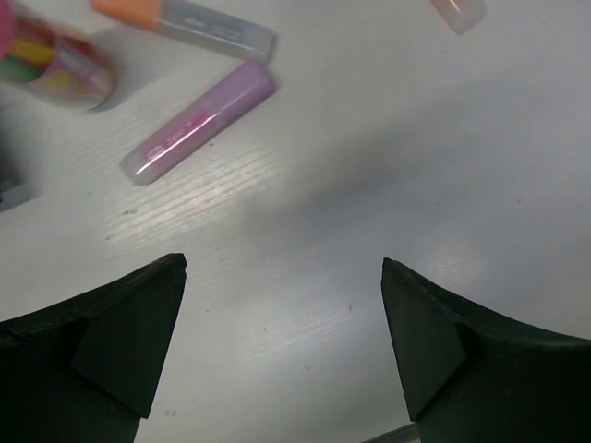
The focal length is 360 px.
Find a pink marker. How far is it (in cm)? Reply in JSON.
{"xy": [249, 85], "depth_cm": 23.5}
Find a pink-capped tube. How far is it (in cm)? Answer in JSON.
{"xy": [463, 14], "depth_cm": 24.4}
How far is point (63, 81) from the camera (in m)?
0.200
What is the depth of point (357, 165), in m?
0.258
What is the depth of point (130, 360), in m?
0.103
